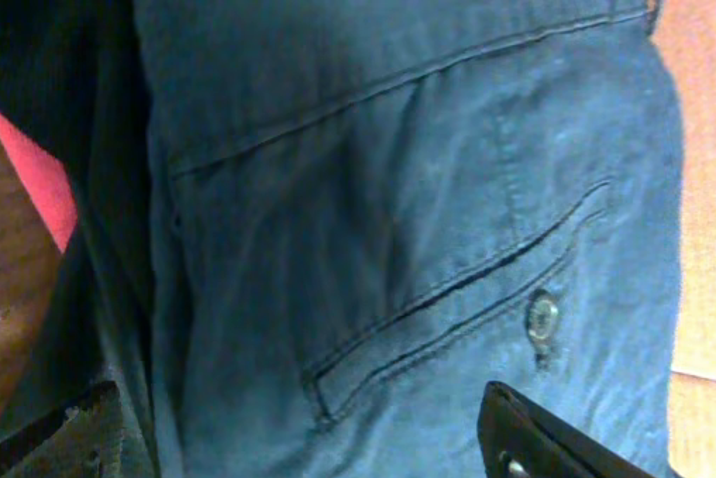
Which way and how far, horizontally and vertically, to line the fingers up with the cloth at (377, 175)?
Right 1.9 centimetres, up 4.2 centimetres.

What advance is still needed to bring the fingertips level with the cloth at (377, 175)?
About 3.8 centimetres.

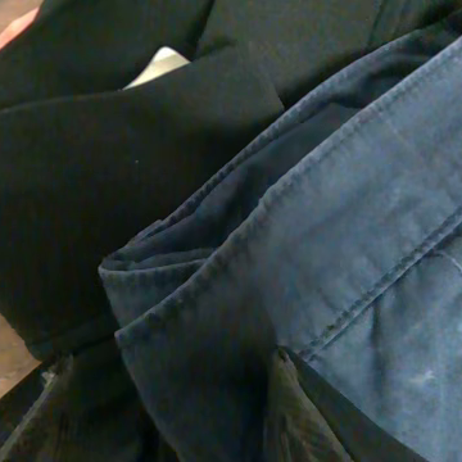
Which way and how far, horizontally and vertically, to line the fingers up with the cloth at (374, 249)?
Right 6.2 centimetres, up 1.3 centimetres.

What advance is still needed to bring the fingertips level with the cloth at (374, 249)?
About 4.1 centimetres.

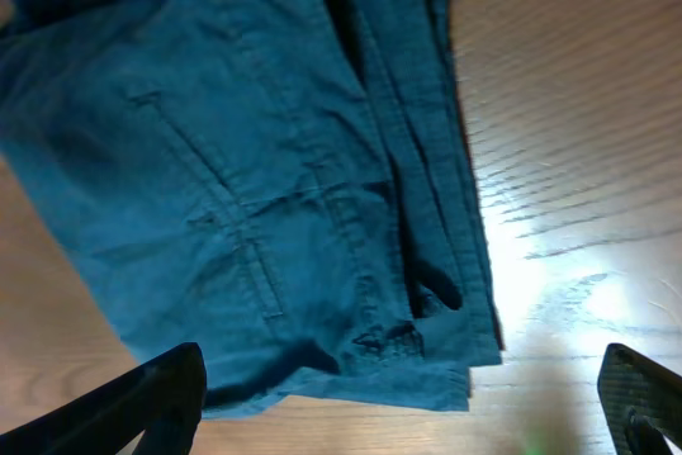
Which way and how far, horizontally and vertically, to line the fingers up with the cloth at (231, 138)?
Left 8.3 centimetres, up 2.7 centimetres.

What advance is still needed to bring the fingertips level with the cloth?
About 12.6 centimetres.

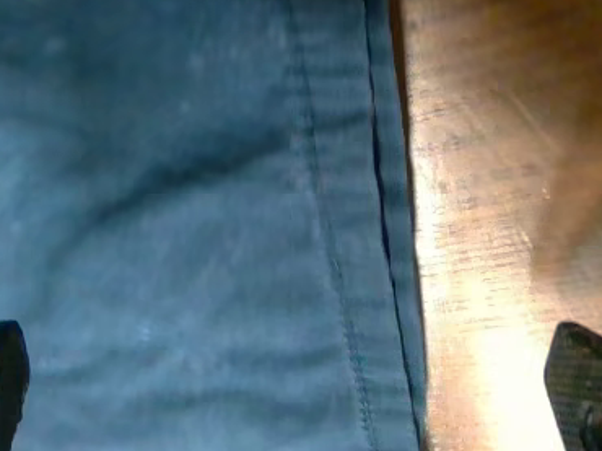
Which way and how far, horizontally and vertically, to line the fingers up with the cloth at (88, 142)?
Left 3.9 centimetres, up 3.3 centimetres.

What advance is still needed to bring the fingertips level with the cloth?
About 2.5 centimetres.

